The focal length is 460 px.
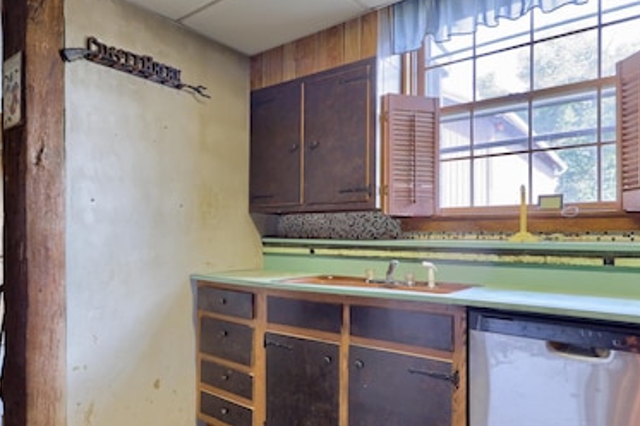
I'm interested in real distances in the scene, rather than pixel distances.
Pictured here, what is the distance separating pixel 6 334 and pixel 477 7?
2636 mm

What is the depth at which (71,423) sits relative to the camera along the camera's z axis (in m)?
1.90

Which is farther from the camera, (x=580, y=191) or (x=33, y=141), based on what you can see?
(x=580, y=191)

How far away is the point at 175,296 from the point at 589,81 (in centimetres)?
229

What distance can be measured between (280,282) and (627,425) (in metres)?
1.36

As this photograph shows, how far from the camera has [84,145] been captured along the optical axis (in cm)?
202

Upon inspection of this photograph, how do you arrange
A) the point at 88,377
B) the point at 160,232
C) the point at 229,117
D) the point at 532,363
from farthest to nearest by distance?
the point at 229,117 > the point at 160,232 > the point at 88,377 > the point at 532,363

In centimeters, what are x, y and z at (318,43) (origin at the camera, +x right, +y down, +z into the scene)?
(-4, -100, 282)

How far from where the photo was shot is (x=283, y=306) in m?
2.25

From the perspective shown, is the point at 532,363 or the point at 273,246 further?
the point at 273,246

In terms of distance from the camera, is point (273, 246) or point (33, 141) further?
point (273, 246)

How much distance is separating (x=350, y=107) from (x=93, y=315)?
5.68 feet

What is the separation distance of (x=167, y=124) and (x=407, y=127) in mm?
1295

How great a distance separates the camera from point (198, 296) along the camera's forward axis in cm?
261

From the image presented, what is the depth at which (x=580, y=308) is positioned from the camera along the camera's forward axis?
1.62m

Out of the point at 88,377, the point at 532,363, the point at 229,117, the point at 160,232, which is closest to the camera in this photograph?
the point at 532,363

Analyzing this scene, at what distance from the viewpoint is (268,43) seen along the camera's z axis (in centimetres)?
289

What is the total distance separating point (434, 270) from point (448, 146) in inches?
28.8

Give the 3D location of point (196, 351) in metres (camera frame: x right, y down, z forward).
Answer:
(-0.74, 0.81, 2.60)

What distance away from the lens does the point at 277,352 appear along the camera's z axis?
226 cm

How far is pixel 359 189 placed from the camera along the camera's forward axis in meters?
2.56

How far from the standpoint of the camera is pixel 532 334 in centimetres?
169

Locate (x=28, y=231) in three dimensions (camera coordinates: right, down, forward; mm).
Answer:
(-1235, 74, 1762)
